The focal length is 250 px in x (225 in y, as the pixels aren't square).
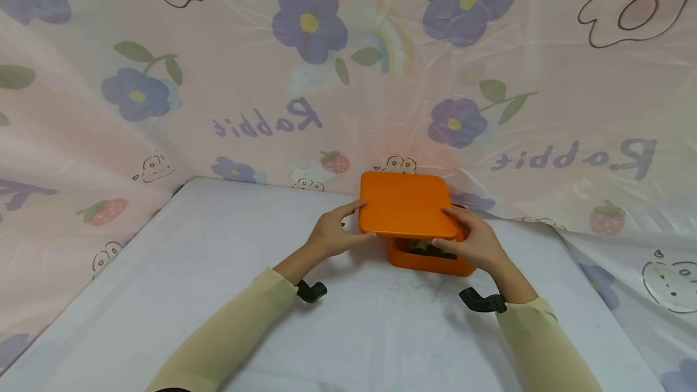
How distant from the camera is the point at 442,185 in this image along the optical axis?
21.70 inches

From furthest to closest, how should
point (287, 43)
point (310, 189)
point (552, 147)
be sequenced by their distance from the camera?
point (310, 189), point (552, 147), point (287, 43)

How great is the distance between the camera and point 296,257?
1.328 feet

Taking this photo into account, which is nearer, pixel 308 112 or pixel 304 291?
pixel 304 291

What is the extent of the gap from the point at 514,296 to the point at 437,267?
0.176 metres

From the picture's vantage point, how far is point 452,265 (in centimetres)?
52.8

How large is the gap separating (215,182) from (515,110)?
71.9 centimetres

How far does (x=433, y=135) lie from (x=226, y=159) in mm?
504

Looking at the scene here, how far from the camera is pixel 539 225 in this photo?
25.48 inches

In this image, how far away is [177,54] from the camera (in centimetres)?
43.7

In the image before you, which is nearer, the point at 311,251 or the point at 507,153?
the point at 311,251

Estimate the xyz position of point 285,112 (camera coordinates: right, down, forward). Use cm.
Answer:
(-12.1, -18.1, 50.2)

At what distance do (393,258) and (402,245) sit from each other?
3.8cm

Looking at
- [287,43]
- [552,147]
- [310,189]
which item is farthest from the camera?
[310,189]

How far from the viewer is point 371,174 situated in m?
0.565

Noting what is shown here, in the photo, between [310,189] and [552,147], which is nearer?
[552,147]

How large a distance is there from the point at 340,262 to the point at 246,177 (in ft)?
1.259

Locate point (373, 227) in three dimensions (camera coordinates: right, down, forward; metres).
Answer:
(0.058, 0.076, 0.548)

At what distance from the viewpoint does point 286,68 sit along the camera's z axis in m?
0.436

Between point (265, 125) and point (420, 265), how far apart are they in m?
0.460

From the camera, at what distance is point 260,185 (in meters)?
0.707

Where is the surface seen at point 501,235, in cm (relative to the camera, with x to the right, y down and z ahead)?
(39.6, 11.3, 65.0)

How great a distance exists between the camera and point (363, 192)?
1.830ft
